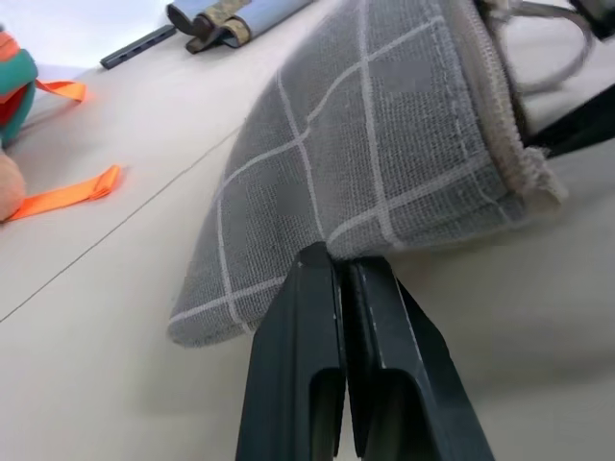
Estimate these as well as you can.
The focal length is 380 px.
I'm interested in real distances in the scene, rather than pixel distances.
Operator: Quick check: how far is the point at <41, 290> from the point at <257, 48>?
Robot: roughly 30.5 cm
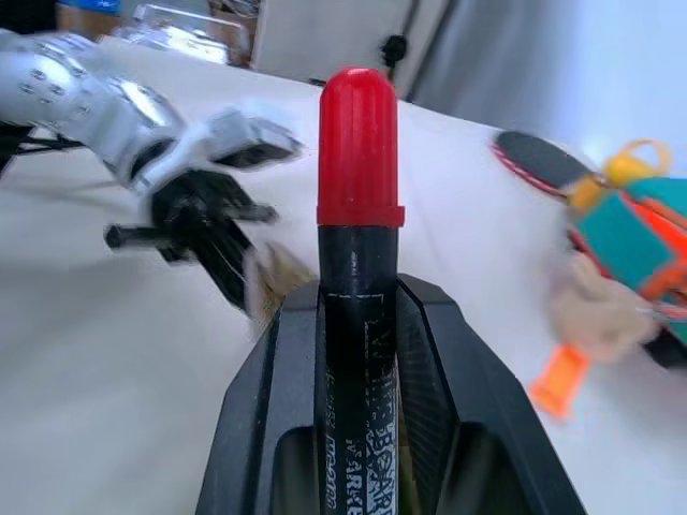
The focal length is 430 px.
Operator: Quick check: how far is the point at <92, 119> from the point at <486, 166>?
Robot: roughly 53.3 cm
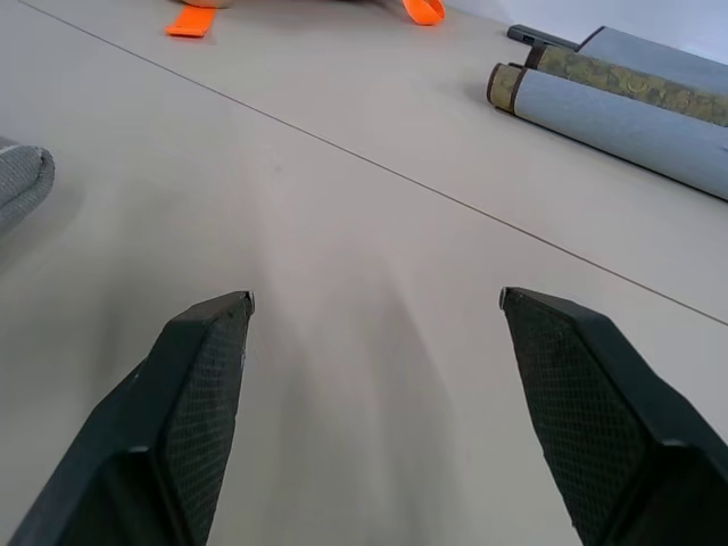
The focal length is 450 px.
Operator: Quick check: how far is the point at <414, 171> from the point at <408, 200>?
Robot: roughly 2.7 cm
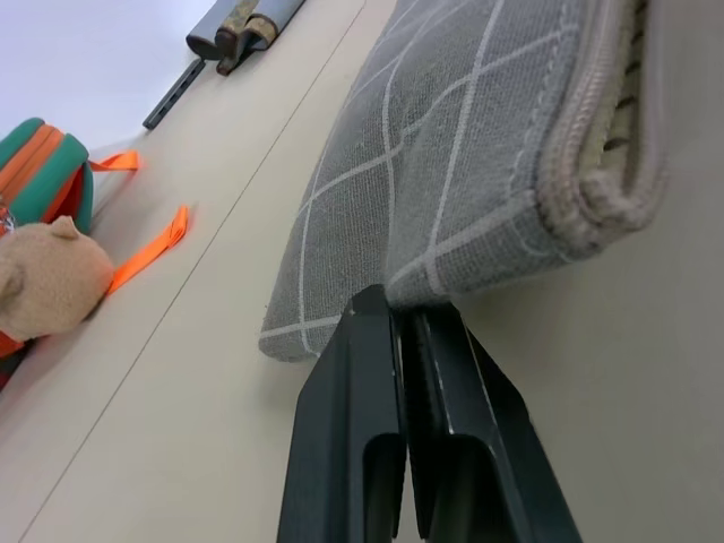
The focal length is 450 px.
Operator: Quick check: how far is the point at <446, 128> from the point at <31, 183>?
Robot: roughly 42.6 cm
